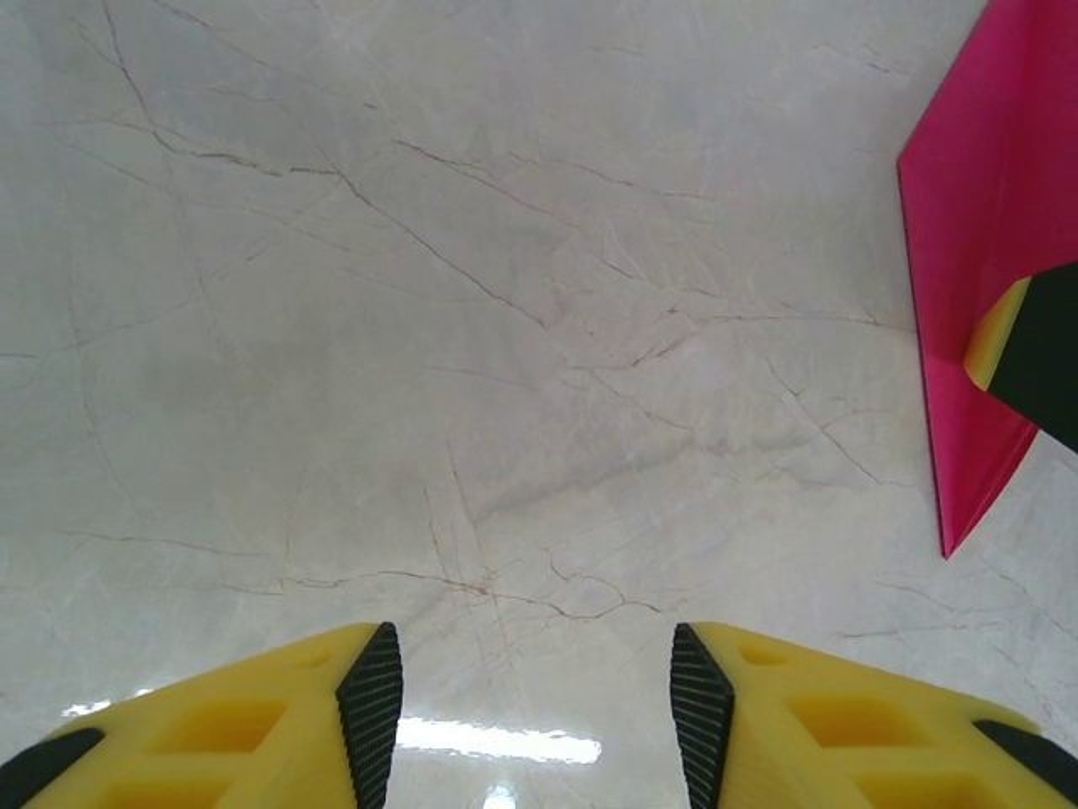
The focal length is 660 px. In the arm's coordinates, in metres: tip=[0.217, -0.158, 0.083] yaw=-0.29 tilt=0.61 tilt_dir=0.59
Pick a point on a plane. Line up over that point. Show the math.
Plane: pixel (986, 272)
Going straight down, the gripper lands at: (413, 558)
Error right in the image: about 0.198 m
Error up in the image: about 0.082 m
Image right, in the arm's axes = (cos(yaw), sin(yaw)) = (cos(-0.29), sin(-0.29)) = (0.958, -0.286)
Image up, in the arm's axes = (-sin(yaw), cos(yaw)) = (0.286, 0.958)
Move = error right * image right + error up * image up = 0.198 * (0.958, -0.286) + 0.082 * (0.286, 0.958) = (0.213, 0.022) m
New position = tip + move = (0.217, -0.158) + (0.213, 0.022) = (0.430, -0.136) m
Length of the move = sqrt(0.213^2 + 0.022^2) = 0.214 m
Lined up before the move (within 0.02 m)? 0.214 >= 0.02, so no
